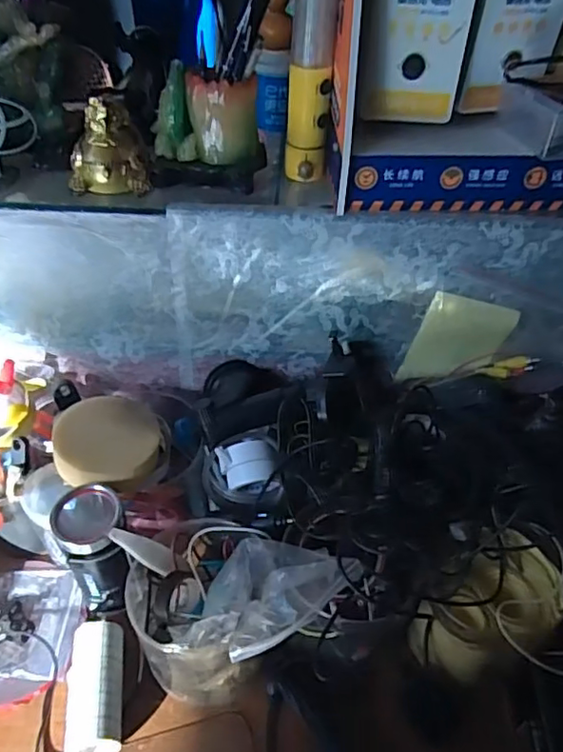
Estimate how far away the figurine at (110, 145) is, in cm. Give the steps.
Edges: (110, 95), (110, 195)
True size ≈ 9.1 cm
Size in the image = 195 - 95 = 100 px
Focal length ≈ 600 px
Distance = focal length * true size / size in the image = 600 * 9.1 / 100 = 54.6 cm
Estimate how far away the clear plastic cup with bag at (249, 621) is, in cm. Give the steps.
Edges: (125, 582), (346, 582)
True size ≈ 20.1 cm
Size in the image = 346 - 125 = 221 px
Distance = focal length * true size / size in the image = 600 * 20.1 / 221 = 54.6 cm
